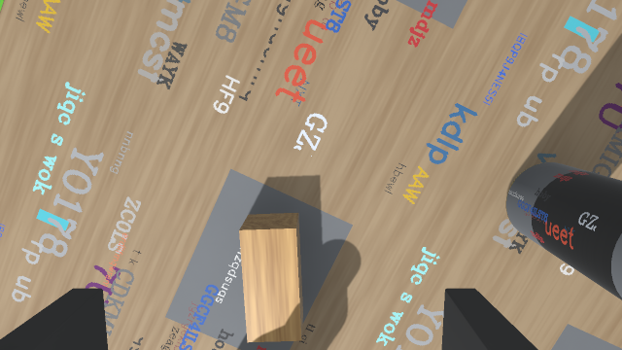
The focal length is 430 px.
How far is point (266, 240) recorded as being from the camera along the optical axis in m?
0.261

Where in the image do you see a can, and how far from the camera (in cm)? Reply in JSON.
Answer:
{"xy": [571, 219], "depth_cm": 21.5}

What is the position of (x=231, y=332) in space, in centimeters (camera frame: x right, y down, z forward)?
(-5.8, 11.5, 31.2)

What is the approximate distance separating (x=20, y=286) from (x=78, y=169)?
3.88 inches

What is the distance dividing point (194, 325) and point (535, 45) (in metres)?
0.300

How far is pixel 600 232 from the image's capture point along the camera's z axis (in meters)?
0.194

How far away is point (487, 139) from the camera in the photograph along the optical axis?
28.4 centimetres

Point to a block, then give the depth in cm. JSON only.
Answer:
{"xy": [272, 277], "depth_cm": 26.6}

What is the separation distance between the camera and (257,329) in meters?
0.272

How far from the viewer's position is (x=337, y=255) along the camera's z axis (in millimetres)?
300

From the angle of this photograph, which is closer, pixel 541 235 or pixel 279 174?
pixel 541 235

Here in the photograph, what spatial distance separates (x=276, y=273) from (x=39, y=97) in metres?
0.195

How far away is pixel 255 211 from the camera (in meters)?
0.295

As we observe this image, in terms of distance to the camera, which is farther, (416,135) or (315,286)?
(315,286)

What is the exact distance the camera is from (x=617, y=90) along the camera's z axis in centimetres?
27.7

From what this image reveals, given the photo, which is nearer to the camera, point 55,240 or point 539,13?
point 539,13

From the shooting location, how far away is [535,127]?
282 millimetres

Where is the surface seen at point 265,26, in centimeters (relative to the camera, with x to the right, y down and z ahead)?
(-2.9, -9.4, 27.3)

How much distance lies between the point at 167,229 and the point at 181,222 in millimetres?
11
